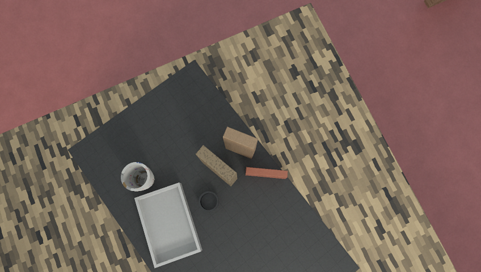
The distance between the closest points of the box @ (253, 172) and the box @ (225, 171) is 1.9 cm.
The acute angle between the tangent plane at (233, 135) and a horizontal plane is 0 deg.
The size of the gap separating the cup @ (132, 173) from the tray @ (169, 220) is 0.9 cm.
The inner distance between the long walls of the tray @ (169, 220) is 8.6 cm.
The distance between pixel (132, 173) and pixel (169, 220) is 12.4 cm.
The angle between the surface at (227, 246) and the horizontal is 0 deg.
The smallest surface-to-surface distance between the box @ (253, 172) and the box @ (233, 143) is 2.3 cm.
